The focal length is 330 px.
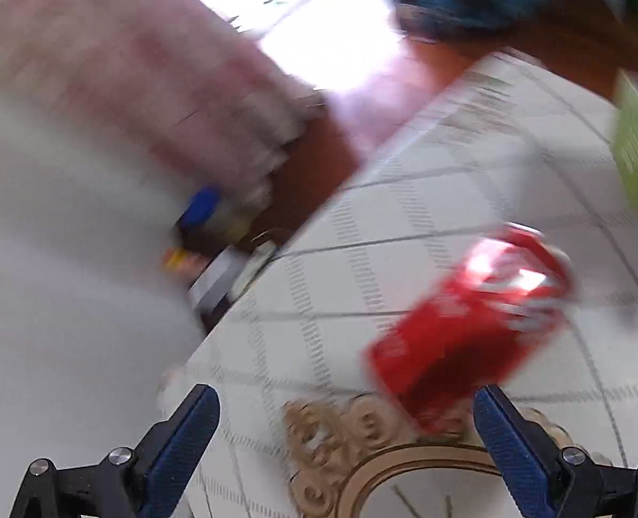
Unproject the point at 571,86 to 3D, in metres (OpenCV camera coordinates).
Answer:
(0.187, -0.141, 0.170)

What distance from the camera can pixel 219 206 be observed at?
3.236 ft

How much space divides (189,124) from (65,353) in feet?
2.104

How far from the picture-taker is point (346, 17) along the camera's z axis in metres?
1.406

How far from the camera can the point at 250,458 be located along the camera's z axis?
21.4cm

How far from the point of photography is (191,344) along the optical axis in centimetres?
80.3

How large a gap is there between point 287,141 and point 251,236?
1.243ft

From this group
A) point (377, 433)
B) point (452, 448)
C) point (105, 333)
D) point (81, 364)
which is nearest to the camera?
point (452, 448)

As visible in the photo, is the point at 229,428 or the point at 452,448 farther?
the point at 229,428

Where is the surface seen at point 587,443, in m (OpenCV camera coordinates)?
(0.135, 0.090, 0.104)

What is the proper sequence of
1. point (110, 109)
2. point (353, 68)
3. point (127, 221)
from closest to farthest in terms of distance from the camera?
point (110, 109) < point (127, 221) < point (353, 68)

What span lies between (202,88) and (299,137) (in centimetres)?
38.3

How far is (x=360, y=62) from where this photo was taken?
43.50 inches

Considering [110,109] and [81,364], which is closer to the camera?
[81,364]

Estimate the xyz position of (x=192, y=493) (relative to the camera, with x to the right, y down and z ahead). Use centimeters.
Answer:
(-12.4, 21.3, 23.2)

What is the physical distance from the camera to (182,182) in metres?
0.952

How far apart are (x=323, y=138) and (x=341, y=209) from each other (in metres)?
0.828

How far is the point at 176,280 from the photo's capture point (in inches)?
38.57

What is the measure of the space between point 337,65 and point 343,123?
41.3 cm

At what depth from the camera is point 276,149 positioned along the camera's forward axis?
111.2 cm

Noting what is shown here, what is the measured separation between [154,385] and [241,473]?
0.490m

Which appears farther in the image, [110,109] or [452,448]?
[110,109]

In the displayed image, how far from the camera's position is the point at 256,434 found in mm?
220
